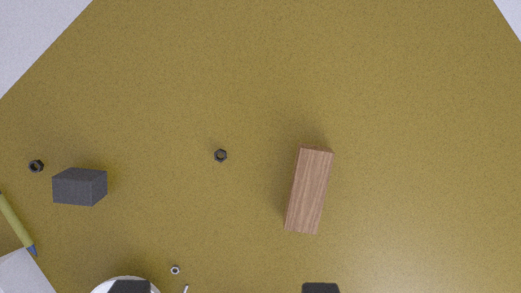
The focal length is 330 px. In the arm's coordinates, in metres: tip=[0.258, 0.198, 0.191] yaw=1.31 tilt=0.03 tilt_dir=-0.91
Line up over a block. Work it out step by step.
Block: pixel (308, 188)
Where the gripper would land: (255, 131)
Error right in the image ≈ 0.057 m
Error up in the image ≈ -0.055 m
Image right, in the arm's axes = (cos(yaw), sin(yaw)) = (cos(1.31), sin(1.31)) = (0.258, 0.966)
Image up, in the arm's axes = (-sin(yaw), cos(yaw)) = (-0.966, 0.258)
Move = error right × image right + error up × image up = 0.057 × (0.258, 0.966) + (-0.055) × (-0.966, 0.258) = (0.068, 0.041) m
Target = tip + move = (0.258, 0.198) + (0.068, 0.041) = (0.326, 0.239) m
Distance to move = √(0.068² + 0.041²) = 0.079 m
Already lined up (within 0.02 m)? 0.079 ≥ 0.02, so no
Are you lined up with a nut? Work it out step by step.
Nut: pixel (219, 159)
Where the gripper would land: (255, 131)
Error right in the image ≈ -0.040 m
Error up in the image ≈ -0.030 m
Image right, in the arm's axes = (cos(yaw), sin(yaw)) = (cos(1.31), sin(1.31)) = (0.258, 0.966)
Image up, in the arm's axes = (-sin(yaw), cos(yaw)) = (-0.966, 0.258)
Move = error right × image right + error up × image up = -0.040 × (0.258, 0.966) + (-0.030) × (-0.966, 0.258) = (0.019, -0.046) m
Target = tip + move = (0.258, 0.198) + (0.019, -0.046) = (0.277, 0.152) m
Distance to move = √(0.019² + (-0.046)²) = 0.050 m
Lined up (within 0.02 m)? 0.050 ≥ 0.02, so no
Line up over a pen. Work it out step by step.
Pen: pixel (16, 225)
Where the gripper would land: (255, 131)
Error right in the image ≈ -0.277 m
Error up in the image ≈ -0.113 m
Image right, in the arm's axes = (cos(yaw), sin(yaw)) = (cos(1.31), sin(1.31)) = (0.258, 0.966)
Image up, in the arm's axes = (-sin(yaw), cos(yaw)) = (-0.966, 0.258)
Move = error right × image right + error up × image up = -0.277 × (0.258, 0.966) + (-0.113) × (-0.966, 0.258) = (0.038, -0.297) m
Target = tip + move = (0.258, 0.198) + (0.038, -0.297) = (0.296, -0.099) m
Distance to move = √(0.038² + (-0.297)²) = 0.299 m
Already lined up (within 0.02 m)? 0.299 ≥ 0.02, so no
